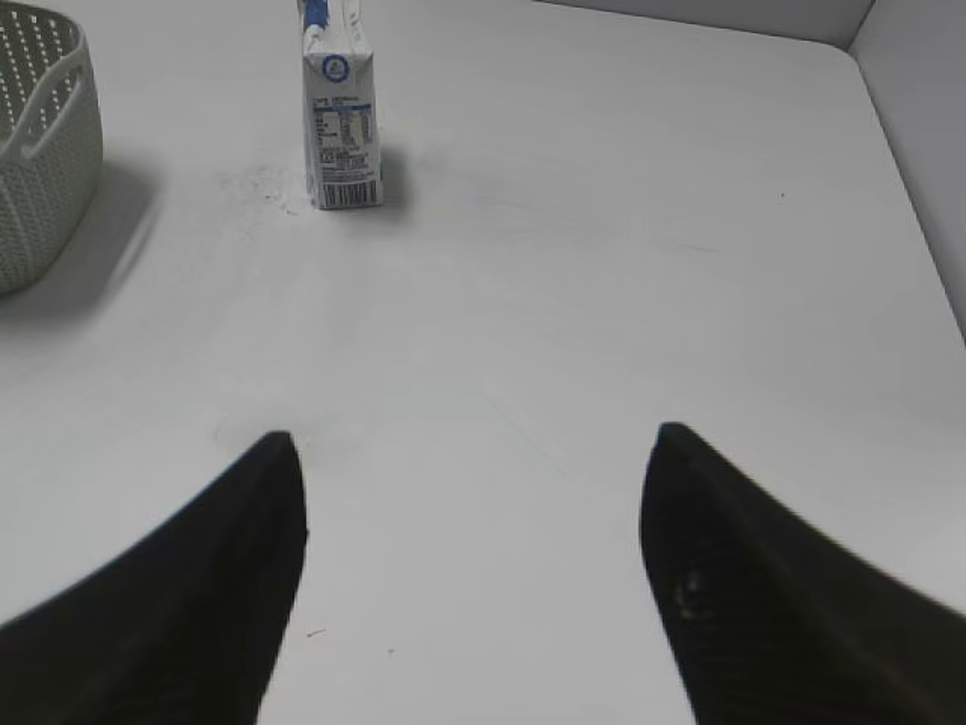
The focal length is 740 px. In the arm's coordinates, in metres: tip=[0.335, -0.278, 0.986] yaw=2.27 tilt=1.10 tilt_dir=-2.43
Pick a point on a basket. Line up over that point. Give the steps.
Basket: at (52, 144)
Where the gripper would land: below the image
Offset right in the image ≈ -0.200 m
Offset up in the image ≈ 0.241 m
Image right, in the arm's axes = (cos(yaw), sin(yaw)) = (cos(2.27), sin(2.27)) = (-0.644, 0.765)
Image up, in the arm's axes = (-sin(yaw), cos(yaw)) = (-0.765, -0.644)
Move = offset right × image right + offset up × image up = -0.200 × (-0.644, 0.765) + 0.241 × (-0.765, -0.644) = (-0.056, -0.308) m
New position = tip + move = (0.335, -0.278) + (-0.056, -0.308) = (0.279, -0.586) m
Length of the move = √((-0.056)² + (-0.308)²) = 0.313 m
Lined up already (within 0.02 m)? 0.313 ≥ 0.02, so no
